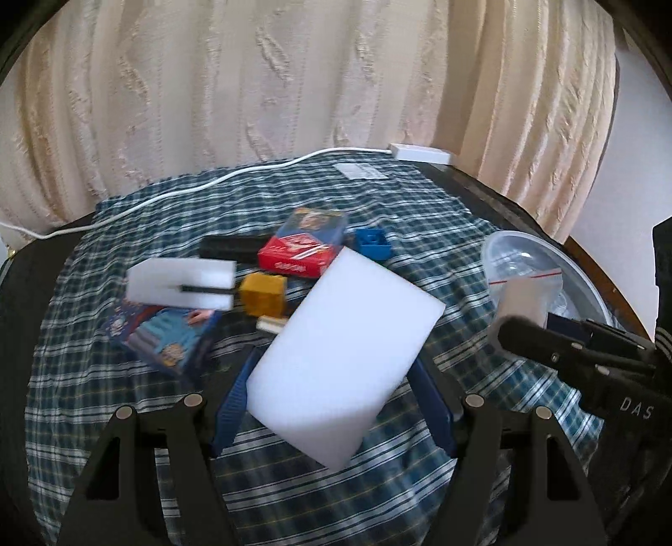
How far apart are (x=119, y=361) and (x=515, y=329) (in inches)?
11.42

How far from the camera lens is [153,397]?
144 millimetres

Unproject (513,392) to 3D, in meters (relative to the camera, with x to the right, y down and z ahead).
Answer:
(0.156, 0.096, 0.164)

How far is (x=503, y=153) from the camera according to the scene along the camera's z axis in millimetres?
522

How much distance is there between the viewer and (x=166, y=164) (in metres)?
0.370

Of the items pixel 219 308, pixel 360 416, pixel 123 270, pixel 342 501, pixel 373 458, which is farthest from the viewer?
pixel 123 270

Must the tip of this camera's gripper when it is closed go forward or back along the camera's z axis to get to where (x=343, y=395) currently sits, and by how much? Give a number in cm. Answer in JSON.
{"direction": "back", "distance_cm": 4.0}

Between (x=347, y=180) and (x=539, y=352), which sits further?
(x=347, y=180)

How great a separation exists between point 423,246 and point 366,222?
0.077 meters

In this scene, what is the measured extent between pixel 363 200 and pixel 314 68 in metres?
0.268

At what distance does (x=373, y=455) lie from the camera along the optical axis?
13.6cm

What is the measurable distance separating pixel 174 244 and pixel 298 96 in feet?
1.095

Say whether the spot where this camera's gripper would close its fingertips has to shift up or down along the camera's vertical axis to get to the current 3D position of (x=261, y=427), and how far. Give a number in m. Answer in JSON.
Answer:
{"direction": "down", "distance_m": 0.061}

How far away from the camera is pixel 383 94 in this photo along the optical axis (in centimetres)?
41.9

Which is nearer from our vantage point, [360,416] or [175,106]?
[360,416]

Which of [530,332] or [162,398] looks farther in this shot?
[162,398]

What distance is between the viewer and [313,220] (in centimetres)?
25.2

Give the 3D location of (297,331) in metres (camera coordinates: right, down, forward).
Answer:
(-0.013, 0.020, 0.101)

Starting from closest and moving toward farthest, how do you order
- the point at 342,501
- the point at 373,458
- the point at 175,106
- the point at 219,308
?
the point at 342,501
the point at 373,458
the point at 219,308
the point at 175,106

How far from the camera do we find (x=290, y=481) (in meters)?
0.121

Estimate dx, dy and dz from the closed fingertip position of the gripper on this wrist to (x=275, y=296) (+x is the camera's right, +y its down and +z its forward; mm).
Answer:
(-41, -23, 61)

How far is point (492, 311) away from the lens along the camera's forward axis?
22.9 centimetres

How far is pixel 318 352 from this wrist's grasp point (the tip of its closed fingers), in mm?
35

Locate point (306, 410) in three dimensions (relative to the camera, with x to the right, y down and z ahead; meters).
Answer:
(-0.009, 0.049, 0.088)

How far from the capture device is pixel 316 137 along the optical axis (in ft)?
1.491

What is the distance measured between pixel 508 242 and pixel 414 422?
0.880ft

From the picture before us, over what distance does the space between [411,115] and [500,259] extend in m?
0.401
